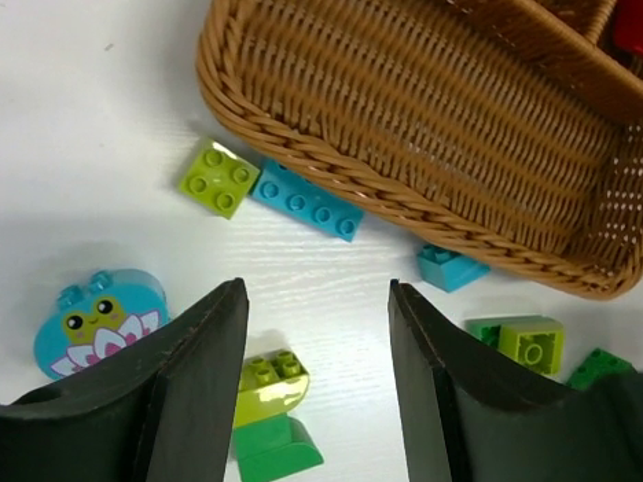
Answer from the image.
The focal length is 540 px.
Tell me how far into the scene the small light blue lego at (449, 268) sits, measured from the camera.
12.4 inches
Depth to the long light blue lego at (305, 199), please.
11.4 inches
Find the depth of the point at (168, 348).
3.8 inches
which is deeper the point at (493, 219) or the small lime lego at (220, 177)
the point at (493, 219)
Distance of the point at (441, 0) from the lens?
11.8 inches
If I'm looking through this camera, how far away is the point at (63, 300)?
10.3 inches
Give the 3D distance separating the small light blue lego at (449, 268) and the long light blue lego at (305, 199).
3.8 inches
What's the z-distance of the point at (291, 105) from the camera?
11.5 inches
